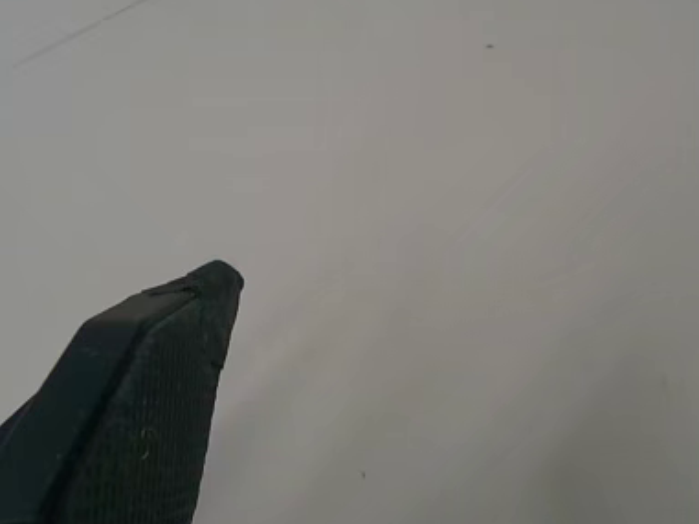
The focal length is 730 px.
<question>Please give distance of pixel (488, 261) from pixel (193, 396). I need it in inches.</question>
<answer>4.2</answer>
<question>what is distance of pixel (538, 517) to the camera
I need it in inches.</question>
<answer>5.4</answer>
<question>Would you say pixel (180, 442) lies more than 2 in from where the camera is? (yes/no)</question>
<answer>yes</answer>
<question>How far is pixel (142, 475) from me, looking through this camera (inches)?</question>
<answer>2.9</answer>
